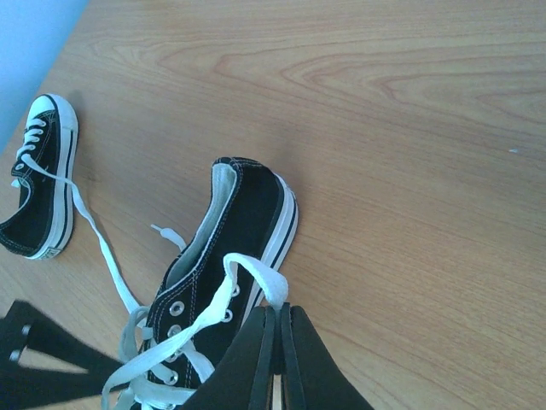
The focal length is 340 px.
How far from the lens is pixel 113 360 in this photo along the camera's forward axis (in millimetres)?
206

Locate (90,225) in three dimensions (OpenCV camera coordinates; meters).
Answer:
(-0.215, 0.024, 0.390)

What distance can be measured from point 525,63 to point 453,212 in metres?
0.107

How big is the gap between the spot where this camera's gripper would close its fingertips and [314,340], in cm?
2.7

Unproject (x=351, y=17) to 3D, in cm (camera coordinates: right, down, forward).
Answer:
(6.9, -16.5, 29.3)

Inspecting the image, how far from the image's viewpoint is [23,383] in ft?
0.521

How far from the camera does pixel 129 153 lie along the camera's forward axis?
394mm

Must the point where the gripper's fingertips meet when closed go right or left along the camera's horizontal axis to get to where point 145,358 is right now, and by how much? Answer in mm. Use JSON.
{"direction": "left", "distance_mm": 75}

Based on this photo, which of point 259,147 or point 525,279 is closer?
point 525,279

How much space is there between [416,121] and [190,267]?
7.30 inches

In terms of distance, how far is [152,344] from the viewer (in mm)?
207

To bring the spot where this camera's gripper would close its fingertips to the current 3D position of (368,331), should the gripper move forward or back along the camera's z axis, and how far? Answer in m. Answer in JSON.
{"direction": "forward", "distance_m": 0.114}

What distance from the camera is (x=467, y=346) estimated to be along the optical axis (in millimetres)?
182

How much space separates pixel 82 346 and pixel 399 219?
8.52 inches

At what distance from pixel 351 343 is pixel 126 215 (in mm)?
268

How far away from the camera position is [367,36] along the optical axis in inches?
10.97

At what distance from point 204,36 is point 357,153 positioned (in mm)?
259

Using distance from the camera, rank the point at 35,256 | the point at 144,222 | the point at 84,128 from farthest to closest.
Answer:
the point at 84,128
the point at 35,256
the point at 144,222

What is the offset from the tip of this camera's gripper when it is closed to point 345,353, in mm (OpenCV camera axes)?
(45, 61, 117)

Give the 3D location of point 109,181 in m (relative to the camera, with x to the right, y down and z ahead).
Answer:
(-0.196, -0.027, 0.397)

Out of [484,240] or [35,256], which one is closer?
[484,240]

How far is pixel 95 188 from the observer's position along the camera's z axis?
1.336 ft

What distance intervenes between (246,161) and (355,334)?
0.131 m

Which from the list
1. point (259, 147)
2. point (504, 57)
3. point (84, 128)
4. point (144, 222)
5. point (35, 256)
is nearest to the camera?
point (504, 57)

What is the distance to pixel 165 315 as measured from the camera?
20.4cm

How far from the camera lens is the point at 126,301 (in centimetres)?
31.8

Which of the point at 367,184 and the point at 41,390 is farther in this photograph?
the point at 367,184
